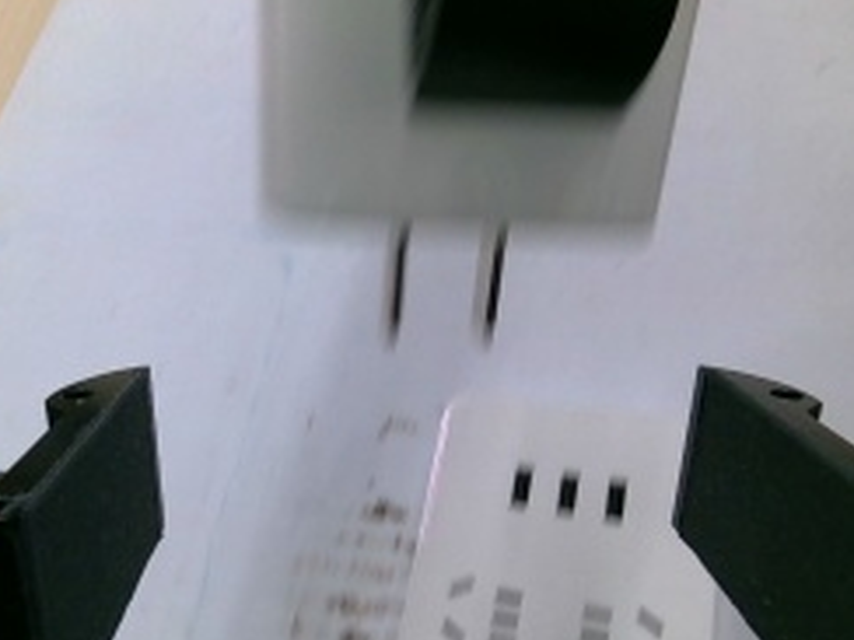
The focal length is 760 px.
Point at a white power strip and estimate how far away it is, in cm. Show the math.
Pixel: (540, 634)
Endpoints: (406, 606), (712, 633)
Span in pixels = √((712 - 406)² + (633 - 606)²) = 307 px
Physical span ≈ 8.6 cm
Depth = focal length × physical span / span in pixels = 760 × 8.6 / 307 = 21.3 cm
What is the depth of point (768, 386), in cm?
10.3
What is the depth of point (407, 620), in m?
0.23
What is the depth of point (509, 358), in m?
0.28
